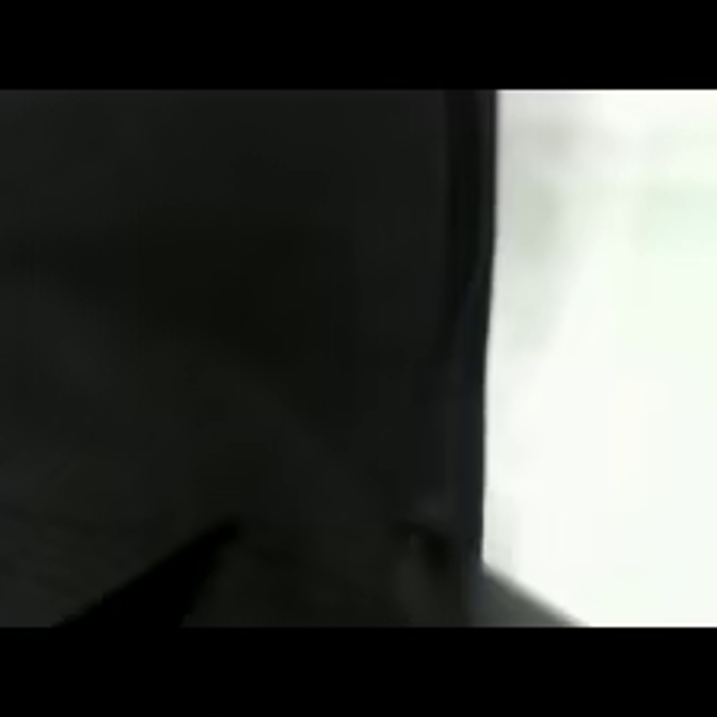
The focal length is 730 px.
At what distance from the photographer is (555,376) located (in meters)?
0.181

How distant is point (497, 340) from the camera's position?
181mm

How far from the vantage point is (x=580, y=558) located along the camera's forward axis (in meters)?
0.200

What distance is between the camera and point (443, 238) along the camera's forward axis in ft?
0.573

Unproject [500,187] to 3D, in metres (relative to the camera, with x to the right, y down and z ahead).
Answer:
(0.043, -0.048, 0.166)

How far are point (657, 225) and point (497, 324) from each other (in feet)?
0.134

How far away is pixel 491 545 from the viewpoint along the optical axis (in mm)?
209

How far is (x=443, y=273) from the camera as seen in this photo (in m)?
0.178

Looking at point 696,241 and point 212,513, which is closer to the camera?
point 696,241

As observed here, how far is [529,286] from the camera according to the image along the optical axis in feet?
0.568

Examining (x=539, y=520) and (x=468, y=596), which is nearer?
(x=468, y=596)

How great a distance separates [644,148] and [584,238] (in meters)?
0.021

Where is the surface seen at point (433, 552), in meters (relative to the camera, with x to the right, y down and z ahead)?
(0.028, 0.035, 0.168)

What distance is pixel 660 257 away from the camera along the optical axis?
0.159 metres

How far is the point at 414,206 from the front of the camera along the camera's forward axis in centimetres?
17.3

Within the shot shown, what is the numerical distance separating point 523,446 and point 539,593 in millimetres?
48

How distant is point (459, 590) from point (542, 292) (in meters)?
0.073

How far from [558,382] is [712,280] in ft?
0.132

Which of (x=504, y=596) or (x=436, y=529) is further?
(x=436, y=529)

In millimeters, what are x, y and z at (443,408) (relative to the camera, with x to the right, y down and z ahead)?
(34, 3, 192)

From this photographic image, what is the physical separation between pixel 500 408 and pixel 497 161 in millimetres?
61
